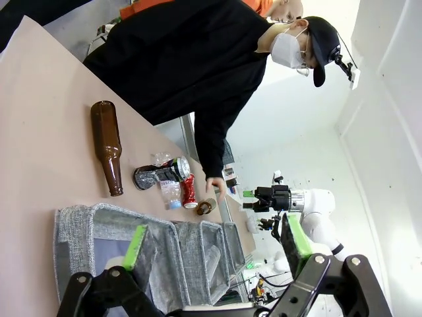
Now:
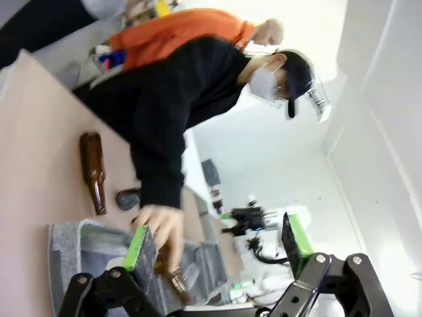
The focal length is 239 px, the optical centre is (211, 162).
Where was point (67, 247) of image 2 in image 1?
[77, 238]
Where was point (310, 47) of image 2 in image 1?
hidden
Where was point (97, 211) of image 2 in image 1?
[111, 192]
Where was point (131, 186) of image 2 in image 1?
[148, 163]
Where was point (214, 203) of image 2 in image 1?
[227, 182]
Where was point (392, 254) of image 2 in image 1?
[404, 240]
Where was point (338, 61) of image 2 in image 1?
[355, 40]
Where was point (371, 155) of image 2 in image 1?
[387, 138]
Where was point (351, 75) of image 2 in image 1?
[368, 55]
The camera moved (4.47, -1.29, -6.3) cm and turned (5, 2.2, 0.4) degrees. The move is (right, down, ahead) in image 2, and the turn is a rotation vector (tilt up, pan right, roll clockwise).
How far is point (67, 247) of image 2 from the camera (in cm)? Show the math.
In image 1: (77, 238)
Lens distortion: too large to triangulate
Depth ≈ 31.2 cm
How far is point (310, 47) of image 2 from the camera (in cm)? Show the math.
In image 1: hidden, so can't triangulate
Depth ≈ 205.3 cm
